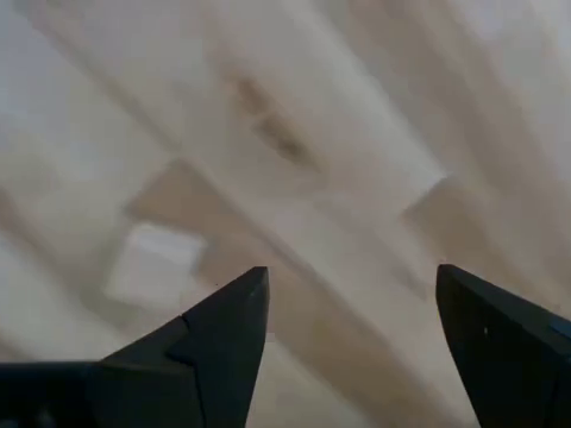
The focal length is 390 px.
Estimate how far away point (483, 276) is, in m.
0.228
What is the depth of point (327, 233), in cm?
20.4
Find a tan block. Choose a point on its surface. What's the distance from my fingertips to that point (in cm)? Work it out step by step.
Where the fingertips would meet: pixel (356, 280), depth: about 10.9 cm
Tan block: pixel (152, 264), depth: about 19.2 cm
Ahead = object depth - fingertip depth = 19.2 - 10.9 = 8.3 cm
Right of the fingertips: about -9.4 cm
Down from the fingertips: about 0.6 cm
Distance = sqrt(ahead^2 + right^2 + down^2) = sqrt(8.3^2 + (-9.4)^2 + 0.6^2) = 12.6 cm
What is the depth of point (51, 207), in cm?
17.7
